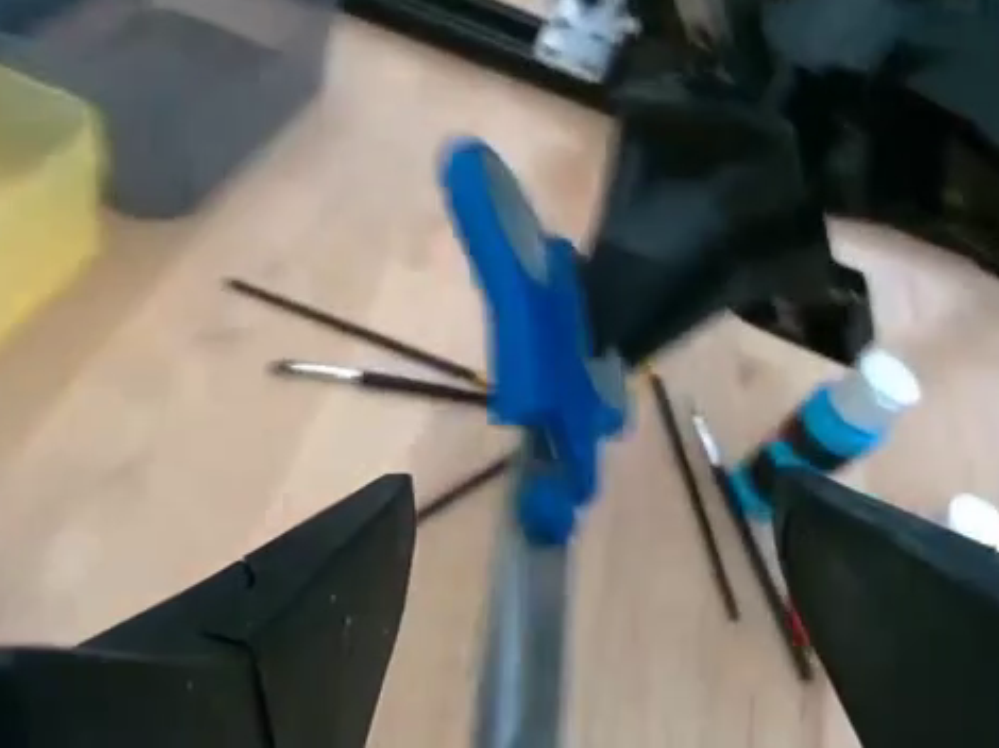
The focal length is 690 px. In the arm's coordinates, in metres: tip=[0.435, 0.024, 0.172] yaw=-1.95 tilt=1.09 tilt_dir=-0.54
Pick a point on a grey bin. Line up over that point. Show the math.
Grey bin: pixel (188, 56)
Going straight down, the gripper lands at: (409, 746)
Error right in the picture ≈ -0.181 m
Error up in the picture ≈ 0.366 m
Picture right, in the arm's axes = (cos(yaw), sin(yaw)) = (cos(-1.95), sin(-1.95)) = (-0.370, -0.929)
Picture up, in the arm's axes = (-sin(yaw), cos(yaw)) = (0.929, -0.370)
Move = error right · picture right + error up · picture up = -0.181 · (-0.370, -0.929) + 0.366 · (0.929, -0.370) = (0.407, 0.033) m
New position = tip + move = (0.435, 0.024) + (0.407, 0.033) = (0.842, 0.057) m
Length of the move = √(0.407² + 0.033²) = 0.408 m
Already lined up (within 0.02 m)? 0.408 ≥ 0.02, so no
